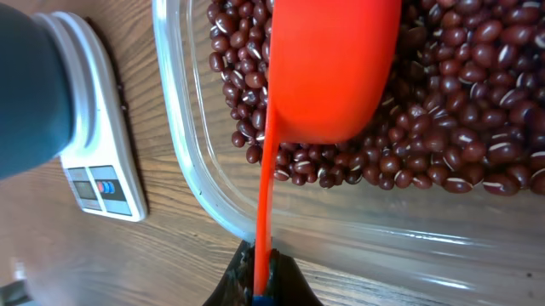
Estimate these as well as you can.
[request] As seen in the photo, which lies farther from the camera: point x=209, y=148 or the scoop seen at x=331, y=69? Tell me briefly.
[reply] Comparing point x=209, y=148 with the scoop seen at x=331, y=69, the object at greater depth is point x=209, y=148.
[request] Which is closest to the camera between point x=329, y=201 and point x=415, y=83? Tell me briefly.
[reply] Comparing how far point x=329, y=201 and point x=415, y=83 are from the camera, the nearer is point x=415, y=83.
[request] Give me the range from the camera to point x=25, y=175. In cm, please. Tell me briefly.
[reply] The z-distance from the camera to point x=25, y=175 is 58.5 cm.
